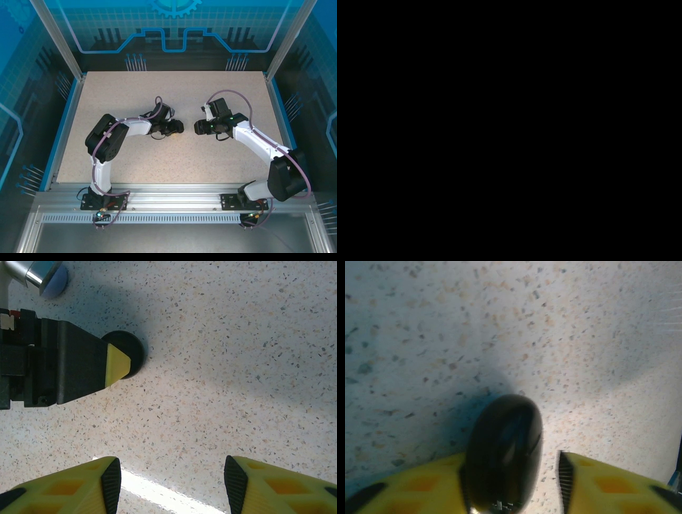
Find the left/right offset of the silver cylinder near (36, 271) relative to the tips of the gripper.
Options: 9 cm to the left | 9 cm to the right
9 cm to the left
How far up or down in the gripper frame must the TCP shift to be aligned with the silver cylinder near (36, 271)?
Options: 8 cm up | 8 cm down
8 cm up
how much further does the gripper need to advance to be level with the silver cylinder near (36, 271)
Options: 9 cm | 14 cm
9 cm
